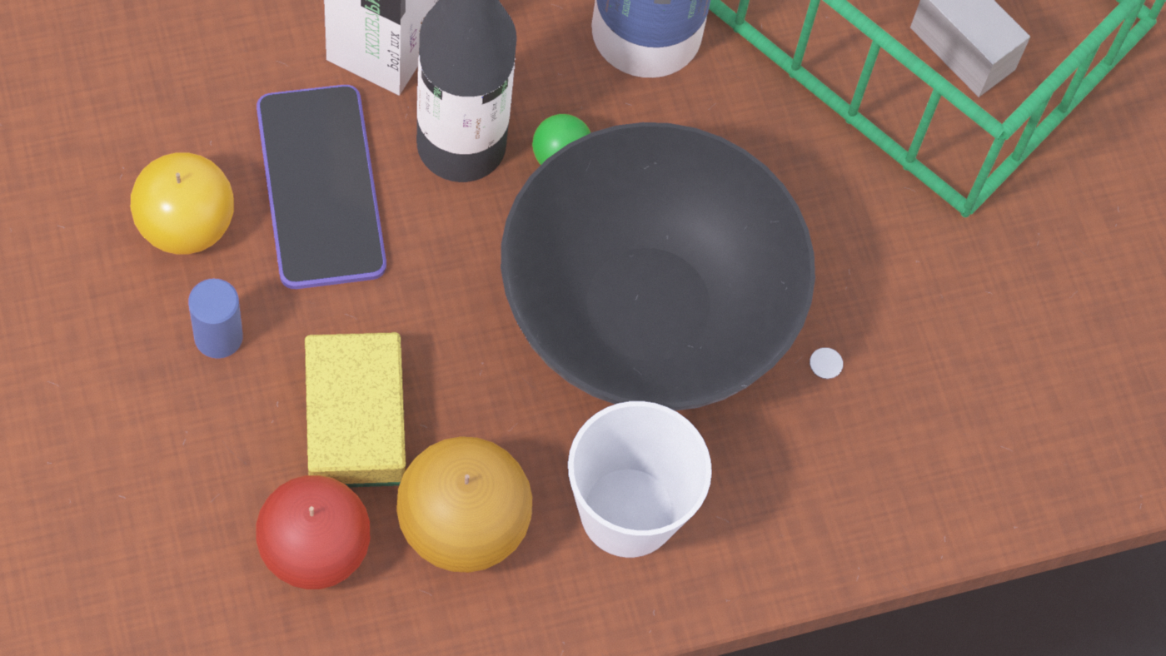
**how far apart the cylinder at column 216, row 318 and the block at column 972, row 39**
1.8 feet.

**If you measured straight from the cup at column 637, row 476 to the bowl at column 657, row 265 with a ruler, what would you get?**
0.5 feet.

**Judge whether the block at column 972, row 39 lies more than 3 feet away from the camera. (Y/N)**
Y.

**How far does the cylinder at column 216, row 318 lie from the point of view of this shot?**
5.1 feet.

